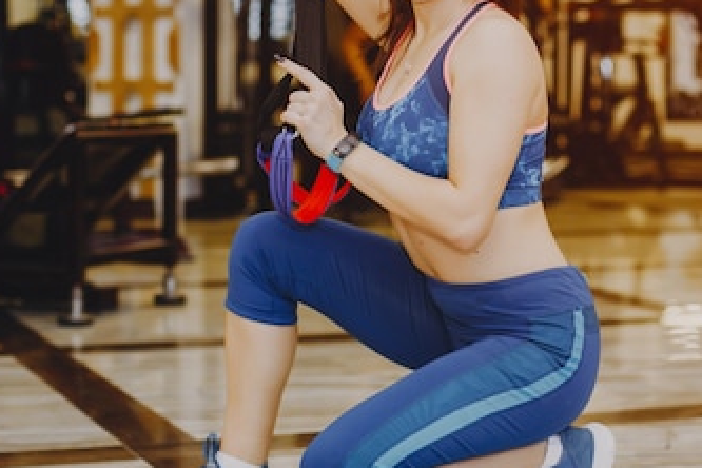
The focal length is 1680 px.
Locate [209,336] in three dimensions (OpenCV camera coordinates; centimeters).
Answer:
(-41, 30, 493)

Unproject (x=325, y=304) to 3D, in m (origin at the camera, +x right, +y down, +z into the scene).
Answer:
(-0.04, 0.11, 2.58)

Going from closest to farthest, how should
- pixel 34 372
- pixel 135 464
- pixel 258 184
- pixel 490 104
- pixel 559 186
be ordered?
pixel 490 104 → pixel 135 464 → pixel 34 372 → pixel 258 184 → pixel 559 186

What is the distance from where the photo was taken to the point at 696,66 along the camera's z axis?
15.3 metres

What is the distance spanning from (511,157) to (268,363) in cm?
55

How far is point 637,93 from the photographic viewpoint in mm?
11073

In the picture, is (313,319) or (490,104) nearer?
(490,104)

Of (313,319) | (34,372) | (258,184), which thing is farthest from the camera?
(258,184)

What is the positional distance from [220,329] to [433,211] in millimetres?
2849

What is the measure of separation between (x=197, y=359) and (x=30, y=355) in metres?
0.45

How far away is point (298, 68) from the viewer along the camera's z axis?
2260 millimetres

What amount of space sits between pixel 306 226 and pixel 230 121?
7070mm

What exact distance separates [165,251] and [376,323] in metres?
2.95

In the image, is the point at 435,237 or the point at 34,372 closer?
the point at 435,237

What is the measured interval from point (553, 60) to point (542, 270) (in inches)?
327

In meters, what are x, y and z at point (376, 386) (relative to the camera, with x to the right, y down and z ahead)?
(0.06, 0.37, 4.10)

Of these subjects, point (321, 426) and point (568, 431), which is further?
point (321, 426)

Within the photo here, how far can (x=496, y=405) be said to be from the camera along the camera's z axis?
235 cm

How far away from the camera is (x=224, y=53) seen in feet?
34.9

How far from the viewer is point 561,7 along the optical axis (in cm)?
1183

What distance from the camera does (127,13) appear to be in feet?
27.0

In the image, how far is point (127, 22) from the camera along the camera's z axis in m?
8.32

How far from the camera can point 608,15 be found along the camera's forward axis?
35.1ft
